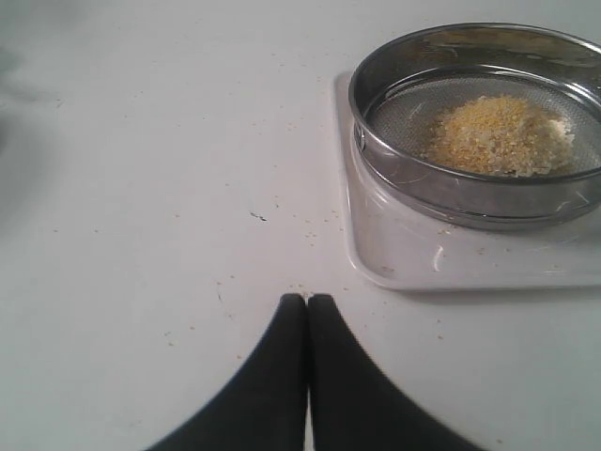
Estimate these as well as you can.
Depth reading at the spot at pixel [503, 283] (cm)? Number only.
27.4
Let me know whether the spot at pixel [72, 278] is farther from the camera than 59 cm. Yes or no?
no
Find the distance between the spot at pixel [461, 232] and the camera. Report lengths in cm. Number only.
30.5
